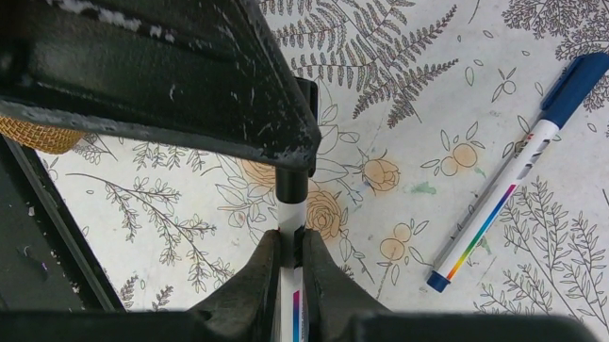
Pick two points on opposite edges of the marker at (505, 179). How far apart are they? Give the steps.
Real span ≈ 14.0 cm
Endpoints: (429, 283), (599, 53)
Span in the image = √((599 − 429)² + (283 − 53)²) = 286 px
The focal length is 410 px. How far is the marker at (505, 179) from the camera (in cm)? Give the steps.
Distance from the camera = focal length × real span / span in the image = 410 × 14.0 / 286 = 20.1 cm
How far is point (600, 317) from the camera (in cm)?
20.4
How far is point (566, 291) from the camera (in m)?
0.206
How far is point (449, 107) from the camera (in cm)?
21.0
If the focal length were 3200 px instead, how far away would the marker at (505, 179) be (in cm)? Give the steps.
Distance from the camera = focal length × real span / span in the image = 3200 × 14.0 / 286 = 156.6 cm
